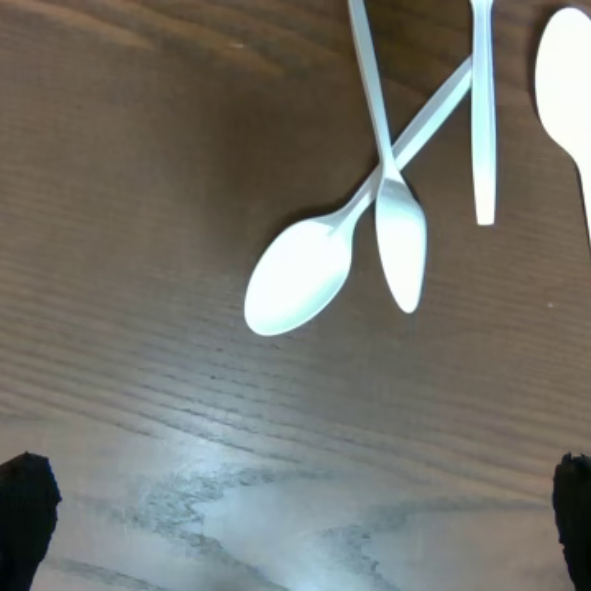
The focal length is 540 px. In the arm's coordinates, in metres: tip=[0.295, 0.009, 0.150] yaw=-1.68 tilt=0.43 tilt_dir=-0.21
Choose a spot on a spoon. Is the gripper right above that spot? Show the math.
Spoon: at (575, 63)
Spot straight below the gripper: (281, 356)
Offset right in the picture ≈ 0.133 m
Offset up in the picture ≈ 0.136 m
Picture right, in the arm's axes = (cos(yaw), sin(yaw)) = (cos(-1.68), sin(-1.68)) = (-0.109, -0.994)
Picture up, in the arm's axes = (-sin(yaw), cos(yaw)) = (0.994, -0.109)
Move = offset right × picture right + offset up × picture up = 0.133 × (-0.109, -0.994) + 0.136 × (0.994, -0.109) = (0.121, -0.147) m
Target = tip + move = (0.295, 0.009) + (0.121, -0.147) = (0.416, -0.138) m
Distance to move = √(0.121² + (-0.147)²) = 0.190 m
Lined up (within 0.02 m)? 0.190 ≥ 0.02, so no
